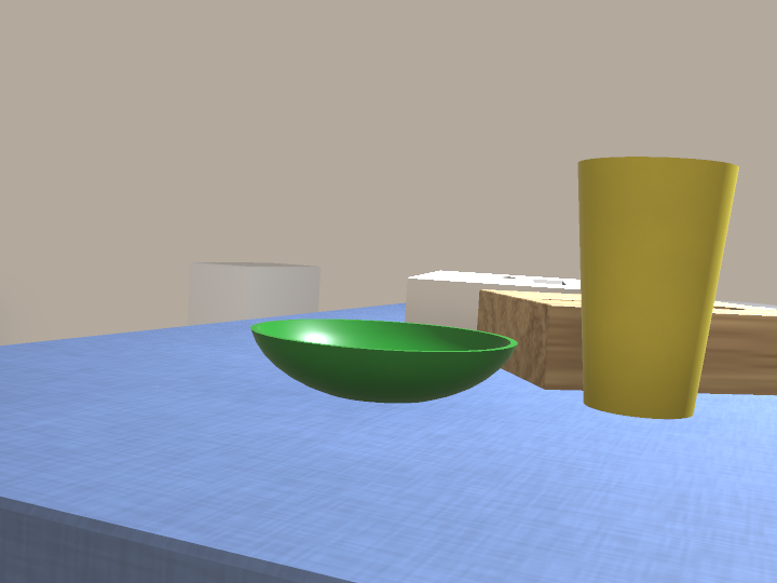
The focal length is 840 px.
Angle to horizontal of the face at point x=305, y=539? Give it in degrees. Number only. 0
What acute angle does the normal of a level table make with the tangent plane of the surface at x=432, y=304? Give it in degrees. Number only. 0
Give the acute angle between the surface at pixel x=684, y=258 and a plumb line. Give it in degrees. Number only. 5
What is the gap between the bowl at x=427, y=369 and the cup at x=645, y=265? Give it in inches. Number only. 1.2
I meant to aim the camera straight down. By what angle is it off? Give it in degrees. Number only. 87
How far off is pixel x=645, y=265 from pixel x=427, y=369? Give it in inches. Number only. 4.1
